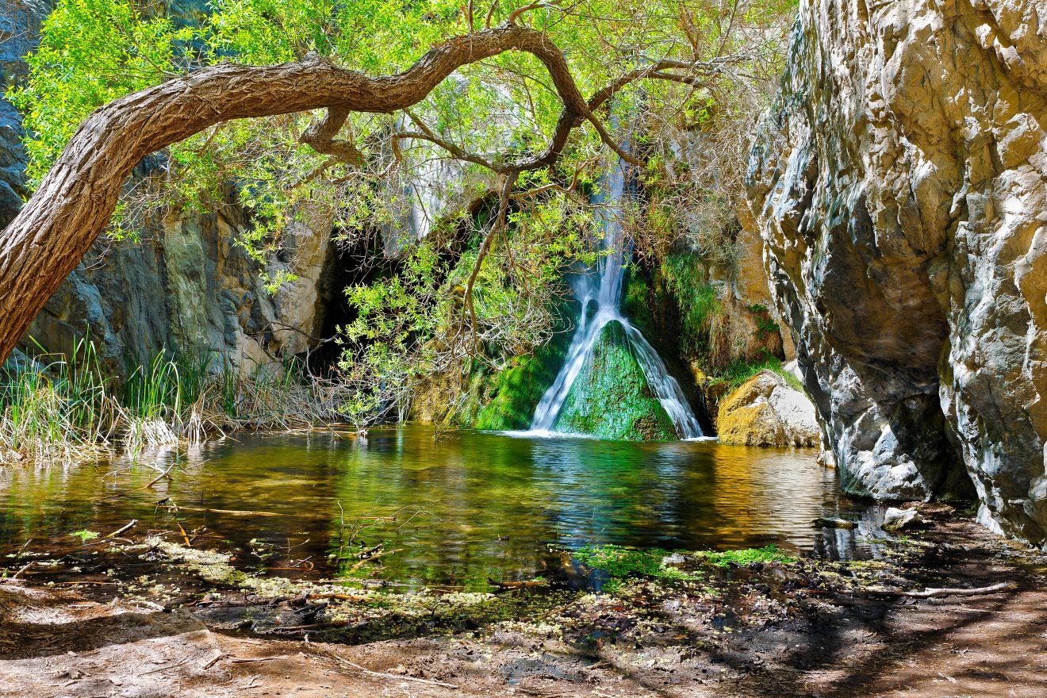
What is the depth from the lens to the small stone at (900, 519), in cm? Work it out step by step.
Edges: (883, 521), (923, 522)
Actual size across the view ≈ 26.6 cm
Size in pixels = √((923 − 883)² + (522 − 521)²) = 40 px
Focal length ≈ 740 px
Distance from the camera = focal length × actual size / size in pixels = 740 × 26.6 / 40 = 492.1 cm
